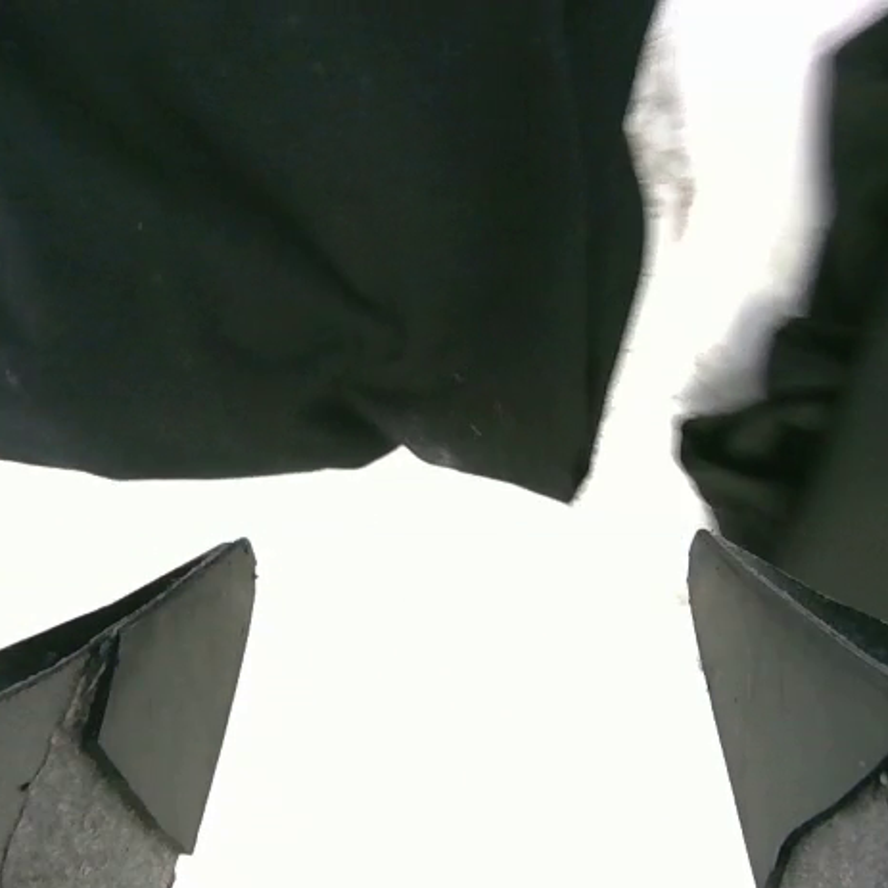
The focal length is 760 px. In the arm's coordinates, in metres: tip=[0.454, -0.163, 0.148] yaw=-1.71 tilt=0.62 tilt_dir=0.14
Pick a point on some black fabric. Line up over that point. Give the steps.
Black fabric: at (179, 238)
Where the gripper would land: (519, 455)
Gap right in the picture ≈ -0.087 m
Gap up in the picture ≈ 0.060 m
Picture right, in the arm's axes = (cos(yaw), sin(yaw)) = (cos(-1.71), sin(-1.71)) = (-0.139, -0.990)
Picture up, in the arm's axes = (-sin(yaw), cos(yaw)) = (0.990, -0.139)
Move = gap right · picture right + gap up · picture up = -0.087 · (-0.139, -0.990) + 0.060 · (0.990, -0.139) = (0.071, 0.078) m
Target = tip + move = (0.454, -0.163) + (0.071, 0.078) = (0.525, -0.085) m
Distance to move = √(0.071² + 0.078²) = 0.105 m
Lined up to begin with (within 0.02 m)? 0.105 ≥ 0.02, so no
